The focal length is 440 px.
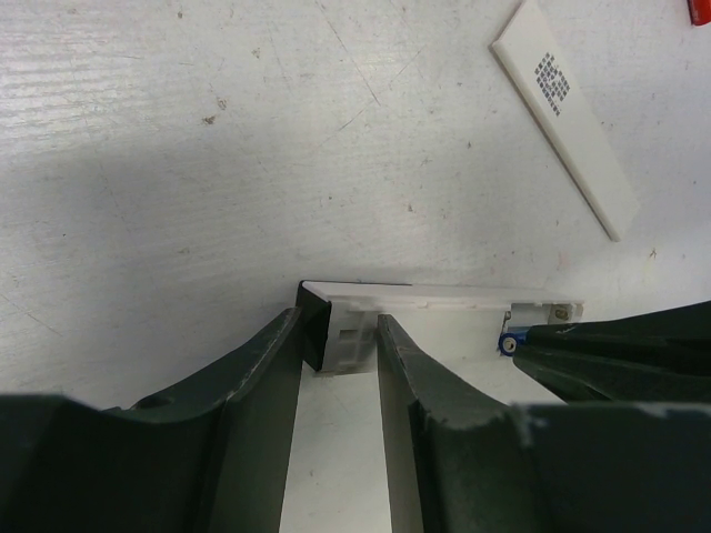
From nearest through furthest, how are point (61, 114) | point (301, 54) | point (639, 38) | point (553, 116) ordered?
point (61, 114) < point (301, 54) < point (553, 116) < point (639, 38)

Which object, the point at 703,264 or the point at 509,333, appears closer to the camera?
the point at 509,333

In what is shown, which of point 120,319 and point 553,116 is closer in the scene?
point 120,319

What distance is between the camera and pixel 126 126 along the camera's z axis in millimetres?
120

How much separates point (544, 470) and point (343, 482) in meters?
0.181

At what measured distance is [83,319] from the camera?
125mm

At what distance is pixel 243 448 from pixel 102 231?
0.083 m

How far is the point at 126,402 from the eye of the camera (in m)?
0.136

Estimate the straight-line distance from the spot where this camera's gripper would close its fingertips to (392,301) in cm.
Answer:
2.1

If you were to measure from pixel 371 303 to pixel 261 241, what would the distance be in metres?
0.043

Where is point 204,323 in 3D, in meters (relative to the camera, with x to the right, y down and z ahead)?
(-0.049, 0.017, 0.144)

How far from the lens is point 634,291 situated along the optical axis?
0.948ft

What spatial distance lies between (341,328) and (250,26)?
0.098m

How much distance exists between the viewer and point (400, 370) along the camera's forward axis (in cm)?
9.3

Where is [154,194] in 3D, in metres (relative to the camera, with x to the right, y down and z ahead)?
(-0.058, -0.023, 0.128)

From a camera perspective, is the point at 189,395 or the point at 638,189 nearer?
the point at 189,395

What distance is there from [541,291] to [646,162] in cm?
11.4

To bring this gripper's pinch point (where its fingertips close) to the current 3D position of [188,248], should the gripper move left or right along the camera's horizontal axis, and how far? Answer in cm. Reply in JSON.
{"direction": "left", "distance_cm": 4.7}

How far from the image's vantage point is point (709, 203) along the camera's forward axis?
31.7cm

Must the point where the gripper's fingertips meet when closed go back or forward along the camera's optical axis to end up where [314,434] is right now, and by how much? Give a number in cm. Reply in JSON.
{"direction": "forward", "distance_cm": 2.9}

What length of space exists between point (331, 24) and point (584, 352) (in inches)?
5.76

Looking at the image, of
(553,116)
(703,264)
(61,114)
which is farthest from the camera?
(703,264)

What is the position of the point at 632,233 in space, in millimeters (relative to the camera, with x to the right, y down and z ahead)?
(175, -24, 271)

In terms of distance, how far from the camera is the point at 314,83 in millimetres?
145

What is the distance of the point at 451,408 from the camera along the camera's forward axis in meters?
0.072

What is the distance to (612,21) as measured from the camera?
0.217 metres

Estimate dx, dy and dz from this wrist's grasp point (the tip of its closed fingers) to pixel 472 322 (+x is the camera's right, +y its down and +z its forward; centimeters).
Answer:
(5.4, 0.4, 3.1)
